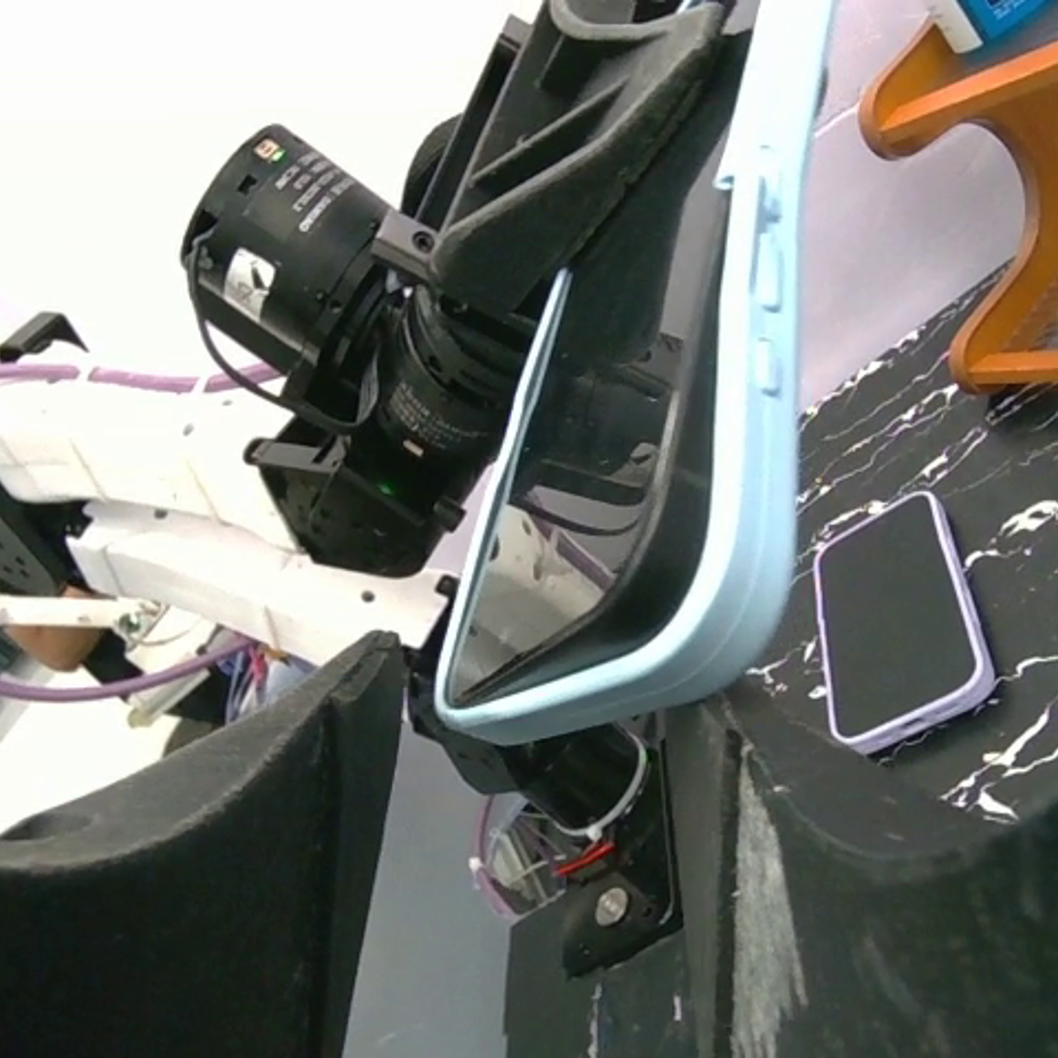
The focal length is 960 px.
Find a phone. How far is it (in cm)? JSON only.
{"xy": [911, 673], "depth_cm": 42.5}
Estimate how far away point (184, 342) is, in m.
0.697
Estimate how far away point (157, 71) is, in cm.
60.8
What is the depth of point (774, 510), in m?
0.106
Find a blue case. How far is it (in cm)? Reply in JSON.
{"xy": [704, 649], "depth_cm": 10.4}
